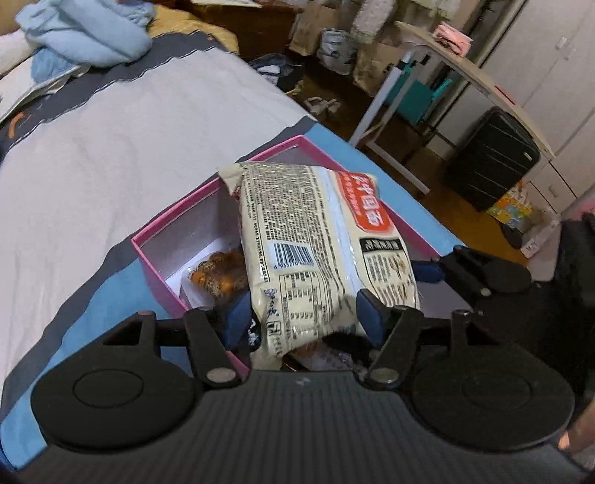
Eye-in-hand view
Question: Where in the image do you see the cream noodle packet, and how far from the camera (in cm)?
Answer: x=319, y=257, 17.2 centimetres

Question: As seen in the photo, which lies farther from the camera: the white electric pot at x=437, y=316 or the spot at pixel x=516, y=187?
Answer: can't see any white electric pot

Question: Compute the depth difference, the open pink box at x=178, y=208 minus the spot at pixel x=267, y=363. In cm, please. Just the number.
Answer: 6.1

